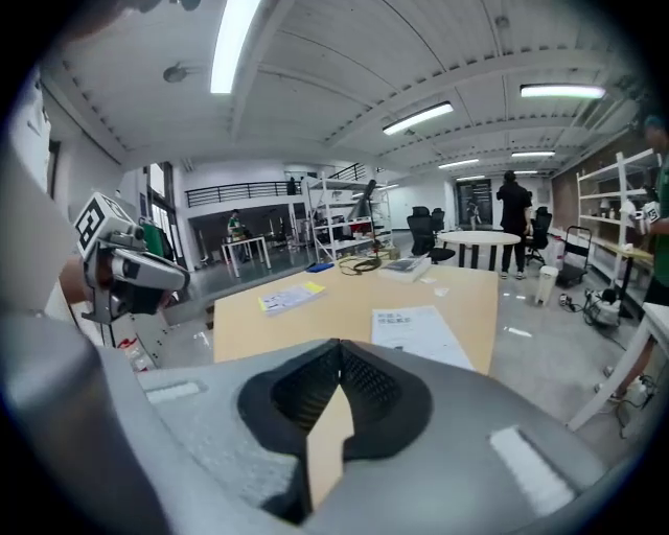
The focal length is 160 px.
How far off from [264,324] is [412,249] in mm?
2377

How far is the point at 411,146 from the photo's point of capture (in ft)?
10.859

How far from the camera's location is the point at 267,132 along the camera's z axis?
217.8 cm

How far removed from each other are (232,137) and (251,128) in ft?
1.213

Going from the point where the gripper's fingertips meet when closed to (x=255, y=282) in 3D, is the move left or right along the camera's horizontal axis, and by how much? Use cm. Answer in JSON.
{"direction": "left", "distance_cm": 143.3}

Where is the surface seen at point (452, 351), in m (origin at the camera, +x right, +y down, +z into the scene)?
(0.239, 0.189, 0.265)

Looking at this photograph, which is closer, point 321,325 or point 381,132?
point 321,325

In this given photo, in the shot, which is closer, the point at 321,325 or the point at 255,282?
the point at 321,325

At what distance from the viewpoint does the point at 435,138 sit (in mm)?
2808

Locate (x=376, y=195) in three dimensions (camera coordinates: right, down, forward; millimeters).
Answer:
(1016, -1716, 3927)

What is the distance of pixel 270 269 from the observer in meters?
3.375

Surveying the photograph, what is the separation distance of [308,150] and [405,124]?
187.3 centimetres

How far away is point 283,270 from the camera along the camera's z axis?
3.134 metres

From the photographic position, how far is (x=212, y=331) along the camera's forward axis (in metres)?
1.611

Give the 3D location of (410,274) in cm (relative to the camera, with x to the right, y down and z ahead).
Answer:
(30.0, 5.3, 62.6)

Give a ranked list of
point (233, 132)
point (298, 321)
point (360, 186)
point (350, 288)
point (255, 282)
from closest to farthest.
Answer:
point (298, 321), point (350, 288), point (233, 132), point (255, 282), point (360, 186)

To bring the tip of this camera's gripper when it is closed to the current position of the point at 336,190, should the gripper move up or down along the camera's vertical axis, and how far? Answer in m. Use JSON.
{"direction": "up", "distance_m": 1.569}

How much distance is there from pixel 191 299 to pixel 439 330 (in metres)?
3.138

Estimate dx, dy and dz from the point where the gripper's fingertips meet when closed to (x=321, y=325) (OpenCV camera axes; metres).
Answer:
(-0.041, 0.135, 0.339)

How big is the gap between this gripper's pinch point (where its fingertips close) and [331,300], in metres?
0.493

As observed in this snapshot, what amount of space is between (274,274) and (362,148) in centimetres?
360.3

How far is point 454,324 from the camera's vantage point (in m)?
0.342

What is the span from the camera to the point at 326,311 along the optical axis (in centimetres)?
51.6

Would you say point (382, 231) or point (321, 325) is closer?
point (321, 325)

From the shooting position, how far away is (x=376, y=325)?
406mm

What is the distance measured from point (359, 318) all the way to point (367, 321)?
29 millimetres

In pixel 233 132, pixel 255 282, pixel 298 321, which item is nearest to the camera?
pixel 298 321
